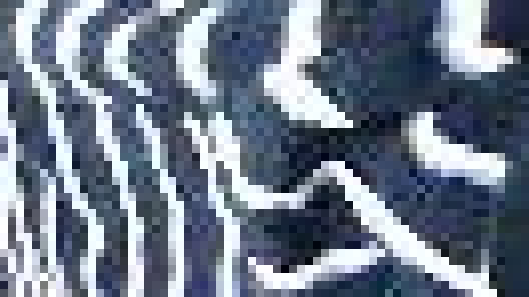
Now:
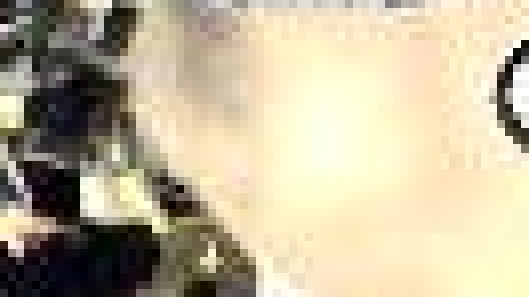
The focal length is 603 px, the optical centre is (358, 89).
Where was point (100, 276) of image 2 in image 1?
out of view
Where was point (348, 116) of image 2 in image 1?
out of view
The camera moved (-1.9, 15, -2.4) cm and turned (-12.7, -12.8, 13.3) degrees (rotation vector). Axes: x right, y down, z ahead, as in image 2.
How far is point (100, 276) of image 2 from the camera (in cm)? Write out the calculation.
Same point in image 1: out of view, so can't triangulate
Estimated depth ~ 154.9 cm
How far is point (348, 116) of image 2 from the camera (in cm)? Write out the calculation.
Same point in image 1: out of view, so can't triangulate
Estimated depth ~ 39.4 cm
